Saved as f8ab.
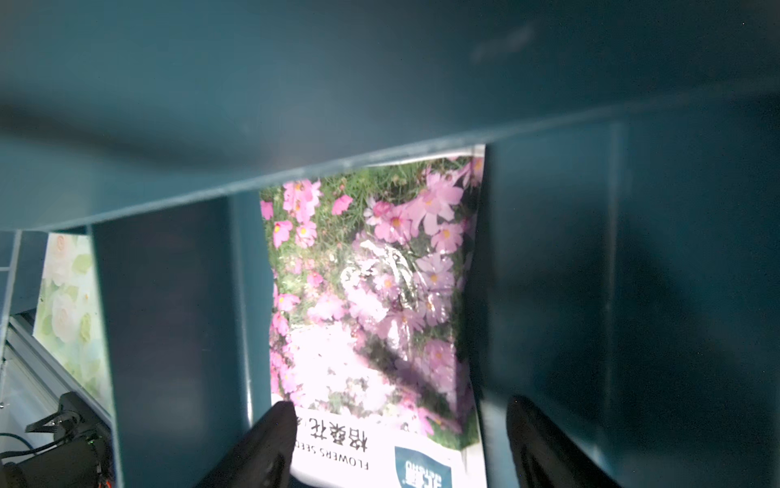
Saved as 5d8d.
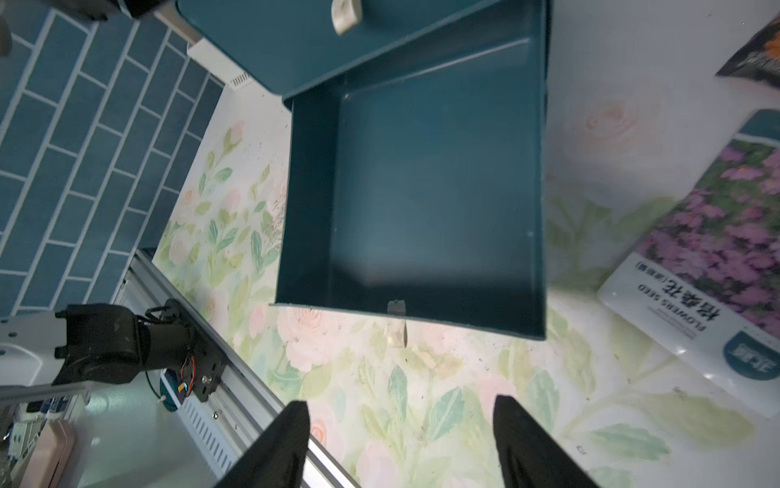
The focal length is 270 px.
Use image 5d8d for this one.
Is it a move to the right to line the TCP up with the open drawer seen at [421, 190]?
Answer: yes
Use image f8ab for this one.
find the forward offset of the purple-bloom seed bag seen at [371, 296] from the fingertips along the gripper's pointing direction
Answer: ~30mm
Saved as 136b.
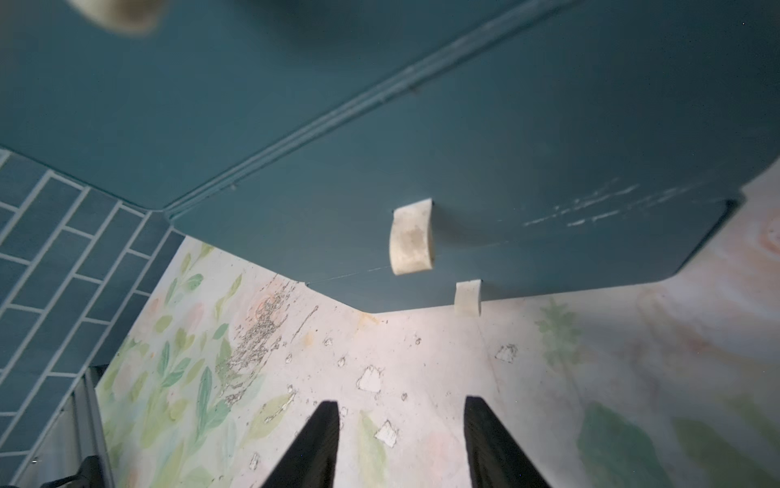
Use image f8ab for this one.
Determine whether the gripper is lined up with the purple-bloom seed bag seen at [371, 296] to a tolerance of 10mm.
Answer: no
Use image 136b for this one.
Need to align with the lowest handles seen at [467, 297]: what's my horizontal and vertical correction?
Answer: right 38mm, then up 4mm
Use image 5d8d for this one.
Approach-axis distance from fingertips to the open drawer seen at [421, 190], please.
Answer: ~154mm
